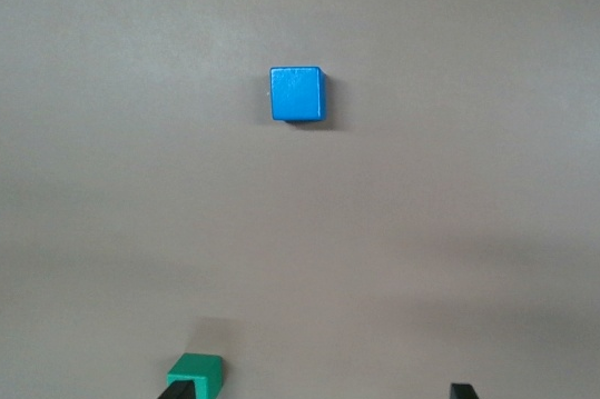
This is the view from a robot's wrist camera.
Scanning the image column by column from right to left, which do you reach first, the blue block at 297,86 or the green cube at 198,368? the blue block
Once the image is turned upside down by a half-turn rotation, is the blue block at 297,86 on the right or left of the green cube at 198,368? left
